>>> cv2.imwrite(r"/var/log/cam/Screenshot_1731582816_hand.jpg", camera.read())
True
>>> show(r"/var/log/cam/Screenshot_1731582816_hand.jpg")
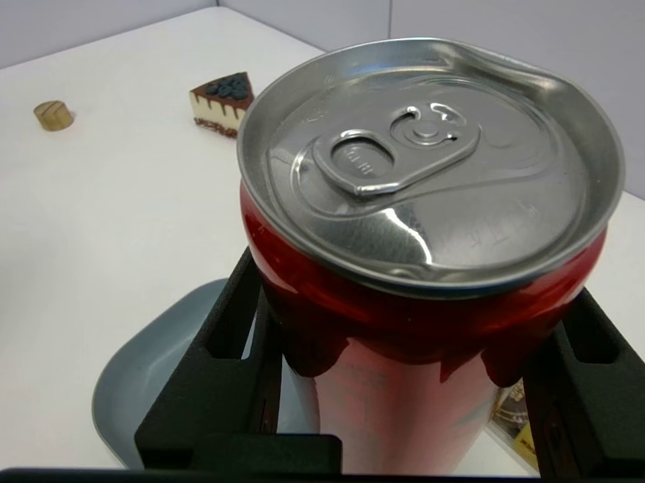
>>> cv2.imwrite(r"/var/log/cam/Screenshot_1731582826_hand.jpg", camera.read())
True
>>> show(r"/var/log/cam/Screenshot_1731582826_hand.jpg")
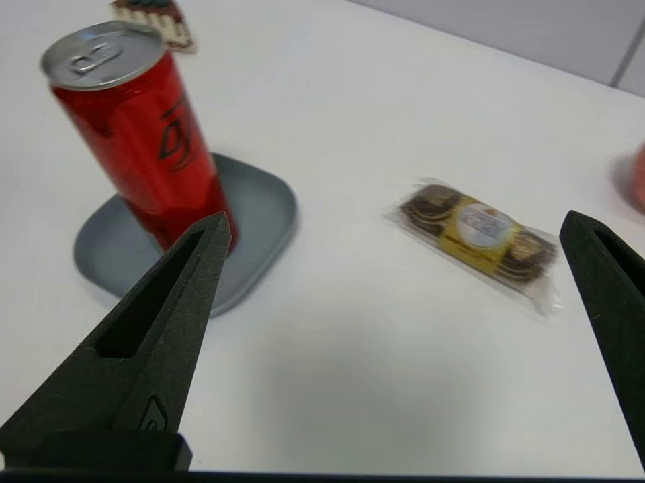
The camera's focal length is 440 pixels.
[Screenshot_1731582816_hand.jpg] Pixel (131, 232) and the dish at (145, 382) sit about 15.2 cm from each other.
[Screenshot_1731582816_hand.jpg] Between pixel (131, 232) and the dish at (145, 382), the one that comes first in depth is the dish at (145, 382).
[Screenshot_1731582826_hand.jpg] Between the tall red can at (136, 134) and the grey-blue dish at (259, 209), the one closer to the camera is the tall red can.
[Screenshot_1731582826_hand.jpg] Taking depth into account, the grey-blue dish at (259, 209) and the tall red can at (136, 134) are 13.8 cm apart.
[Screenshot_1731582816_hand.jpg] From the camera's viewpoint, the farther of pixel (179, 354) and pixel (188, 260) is pixel (188, 260).
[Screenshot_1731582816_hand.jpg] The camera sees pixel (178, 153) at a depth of 47.8 cm.
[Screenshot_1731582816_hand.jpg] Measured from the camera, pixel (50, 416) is 28.5 cm away.
